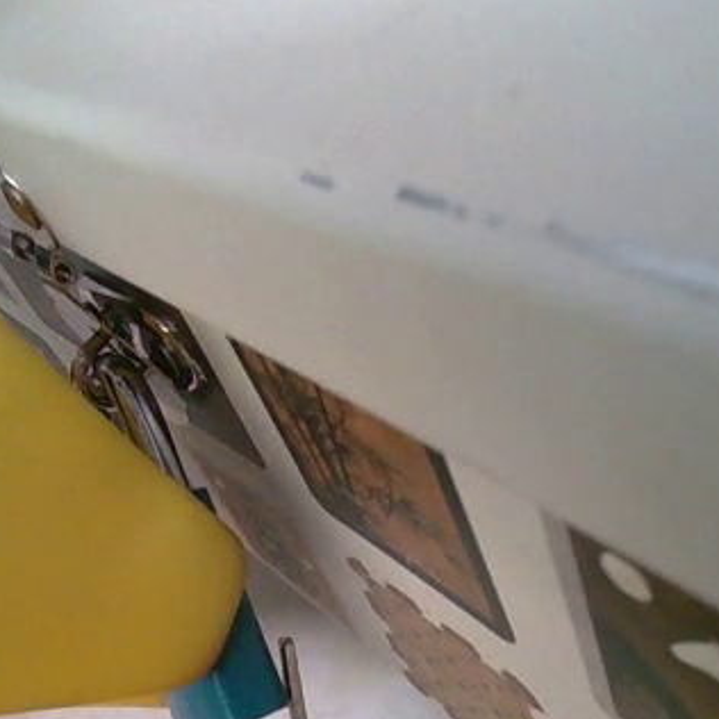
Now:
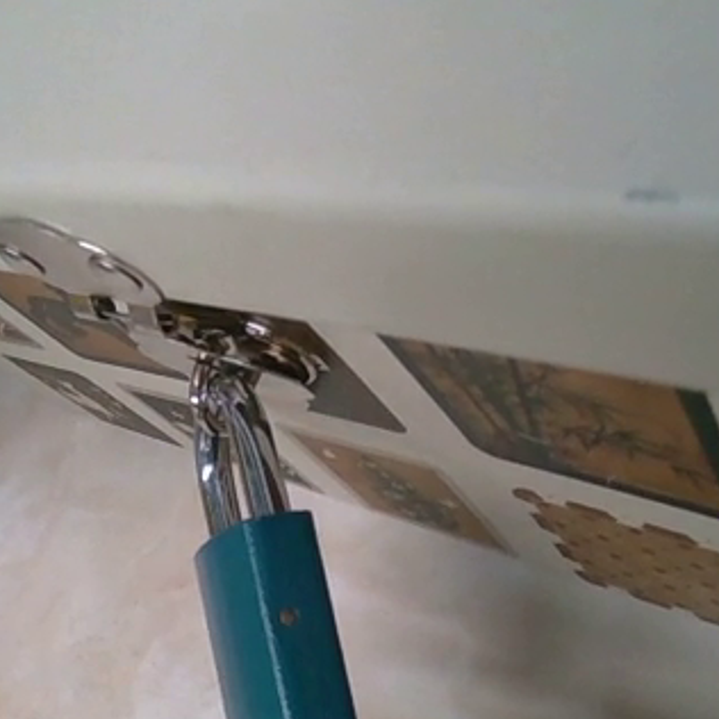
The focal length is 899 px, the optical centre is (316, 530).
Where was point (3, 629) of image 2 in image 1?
hidden
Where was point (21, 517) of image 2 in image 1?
hidden
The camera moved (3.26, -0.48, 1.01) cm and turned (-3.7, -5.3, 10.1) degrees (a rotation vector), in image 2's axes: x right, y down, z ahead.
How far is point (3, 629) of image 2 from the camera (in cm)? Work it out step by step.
In image 1: hidden, so can't triangulate
Estimated depth ≈ 18.4 cm
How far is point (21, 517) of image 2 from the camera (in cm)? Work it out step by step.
In image 1: hidden, so can't triangulate
Estimated depth ≈ 19.6 cm
